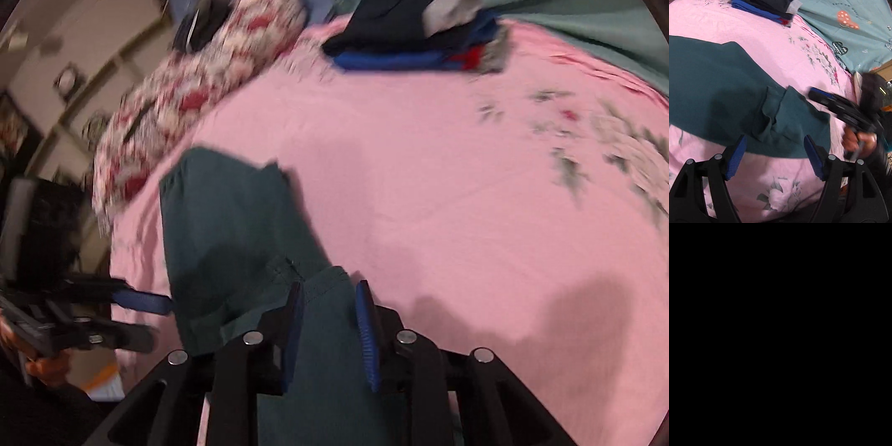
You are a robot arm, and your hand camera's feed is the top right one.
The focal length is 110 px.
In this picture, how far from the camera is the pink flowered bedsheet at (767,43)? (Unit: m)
Approximately 0.236 m
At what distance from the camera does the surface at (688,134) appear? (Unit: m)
Approximately 0.094 m
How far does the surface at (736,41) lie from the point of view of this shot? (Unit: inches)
Approximately 7.0 in
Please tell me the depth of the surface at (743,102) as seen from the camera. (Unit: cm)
Approximately 15.4 cm
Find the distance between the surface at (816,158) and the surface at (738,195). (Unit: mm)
Approximately 130 mm
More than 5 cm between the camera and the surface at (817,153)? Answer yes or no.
Yes
